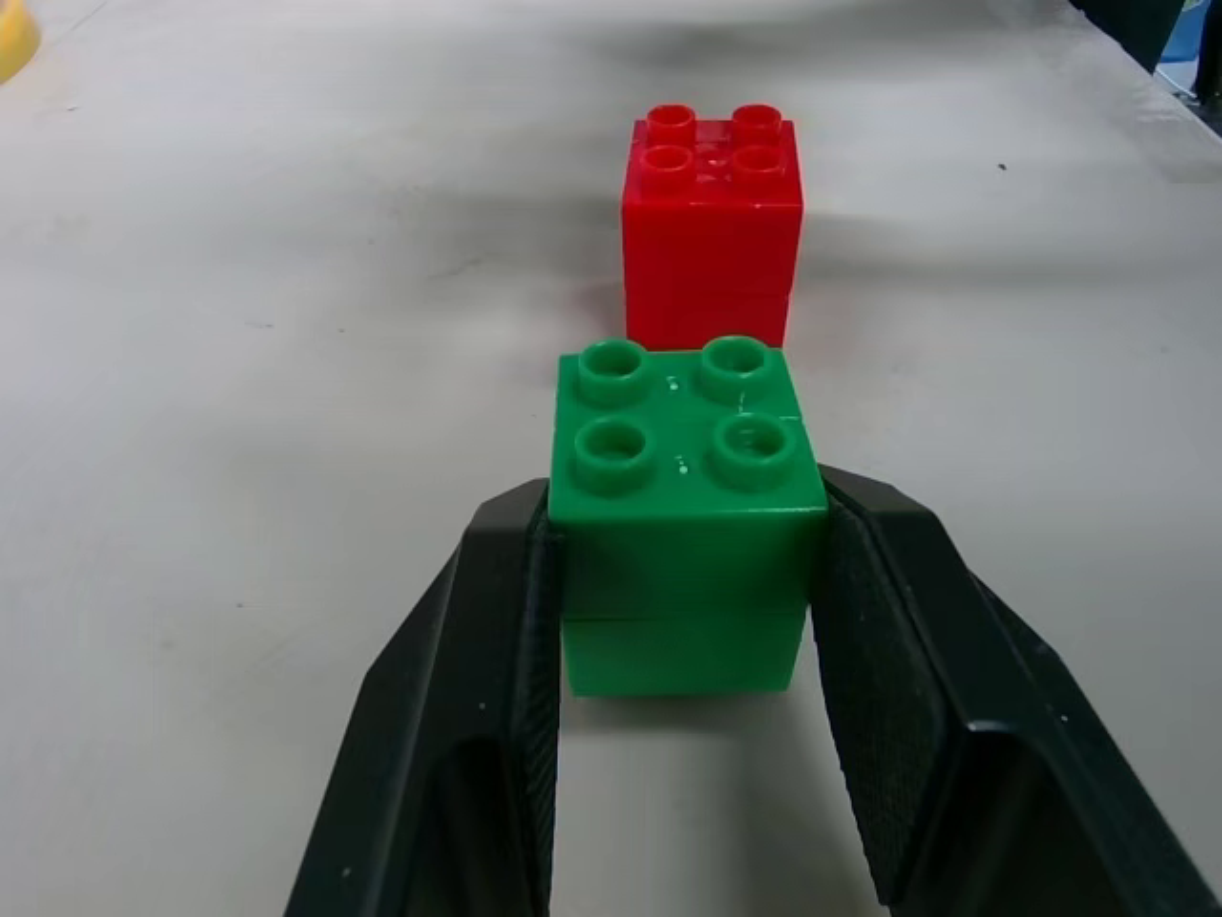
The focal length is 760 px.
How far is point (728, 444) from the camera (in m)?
0.09
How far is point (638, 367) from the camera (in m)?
0.10
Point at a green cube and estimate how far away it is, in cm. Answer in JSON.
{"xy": [690, 501], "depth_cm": 8.2}
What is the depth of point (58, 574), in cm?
12.0
